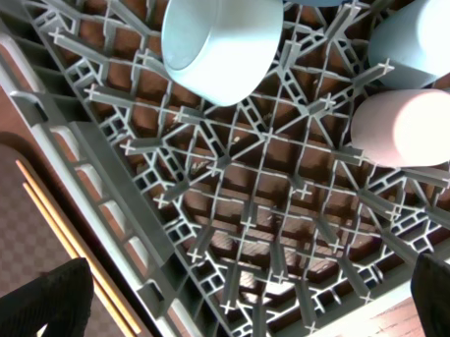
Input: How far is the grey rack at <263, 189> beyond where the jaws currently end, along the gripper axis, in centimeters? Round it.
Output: Approx. 24cm.
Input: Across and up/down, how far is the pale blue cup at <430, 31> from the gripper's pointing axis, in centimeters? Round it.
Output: Right by 13cm / up by 7cm.
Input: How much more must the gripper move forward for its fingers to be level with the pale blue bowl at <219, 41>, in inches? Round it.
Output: Approx. 7in.
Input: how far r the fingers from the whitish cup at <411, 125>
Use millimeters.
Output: Approx. 200mm.
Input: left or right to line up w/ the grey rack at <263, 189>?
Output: Right.
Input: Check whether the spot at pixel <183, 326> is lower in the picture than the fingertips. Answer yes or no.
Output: Yes.
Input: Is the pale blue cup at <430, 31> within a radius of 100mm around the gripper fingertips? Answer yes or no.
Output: No.
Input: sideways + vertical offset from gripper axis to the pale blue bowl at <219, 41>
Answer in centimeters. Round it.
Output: Left by 2cm / up by 6cm.
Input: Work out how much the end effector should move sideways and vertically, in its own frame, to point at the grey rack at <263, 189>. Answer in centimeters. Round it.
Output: Right by 1cm / down by 10cm.
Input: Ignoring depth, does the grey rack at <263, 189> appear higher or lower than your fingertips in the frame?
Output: Higher.
